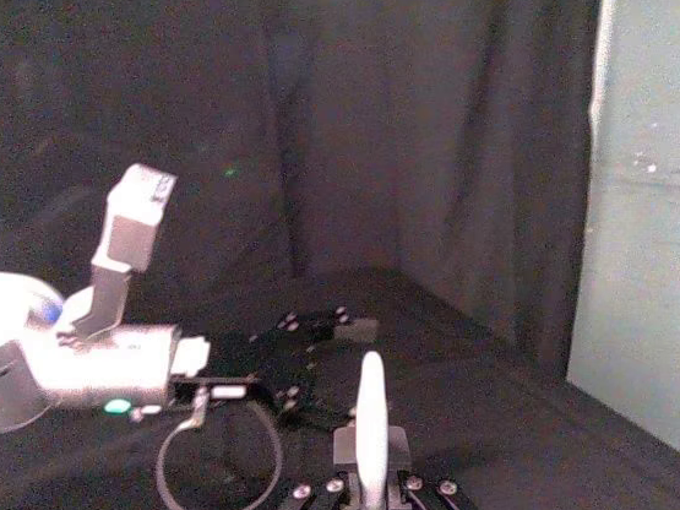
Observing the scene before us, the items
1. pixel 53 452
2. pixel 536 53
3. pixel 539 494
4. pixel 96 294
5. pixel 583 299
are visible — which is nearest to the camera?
pixel 96 294

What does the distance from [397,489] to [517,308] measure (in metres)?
0.792

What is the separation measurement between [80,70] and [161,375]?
19.80 inches

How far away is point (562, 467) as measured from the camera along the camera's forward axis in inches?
15.56

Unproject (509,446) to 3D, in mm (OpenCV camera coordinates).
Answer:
(149, 169, 422)

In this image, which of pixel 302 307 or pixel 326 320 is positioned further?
pixel 302 307

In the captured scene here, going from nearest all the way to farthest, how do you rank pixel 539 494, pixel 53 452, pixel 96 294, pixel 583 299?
1. pixel 96 294
2. pixel 539 494
3. pixel 53 452
4. pixel 583 299

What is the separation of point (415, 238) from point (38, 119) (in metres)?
0.595

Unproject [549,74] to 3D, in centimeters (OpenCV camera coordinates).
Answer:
(32.0, -27.6, 73.8)

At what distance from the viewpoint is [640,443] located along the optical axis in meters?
0.413

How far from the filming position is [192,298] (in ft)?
2.543

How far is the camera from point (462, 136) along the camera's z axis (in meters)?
0.785

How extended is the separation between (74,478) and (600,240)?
0.788 m

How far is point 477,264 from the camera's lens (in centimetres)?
85.7

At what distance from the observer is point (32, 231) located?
2.248ft

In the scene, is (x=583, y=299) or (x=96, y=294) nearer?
(x=96, y=294)

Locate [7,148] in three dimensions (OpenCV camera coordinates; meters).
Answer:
(-0.447, -0.143, 0.643)

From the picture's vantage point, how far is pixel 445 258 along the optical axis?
33.73 inches

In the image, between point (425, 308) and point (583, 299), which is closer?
point (425, 308)

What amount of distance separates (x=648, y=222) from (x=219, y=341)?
0.659m

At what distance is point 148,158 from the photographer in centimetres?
69.3

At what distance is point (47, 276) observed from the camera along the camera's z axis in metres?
0.712

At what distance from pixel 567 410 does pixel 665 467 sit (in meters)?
0.090
